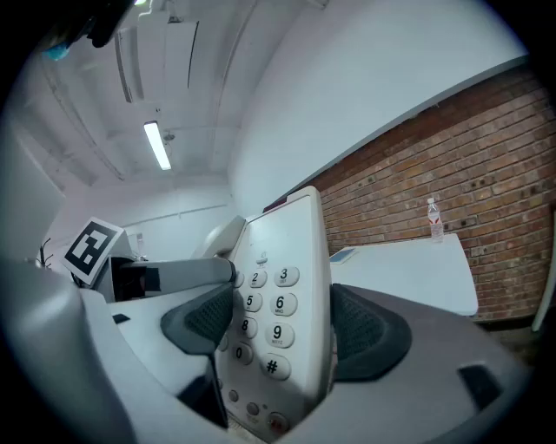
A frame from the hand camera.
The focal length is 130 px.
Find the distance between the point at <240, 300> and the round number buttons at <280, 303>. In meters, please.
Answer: Approximately 0.040 meters.
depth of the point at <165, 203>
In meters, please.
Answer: Approximately 2.653 meters.
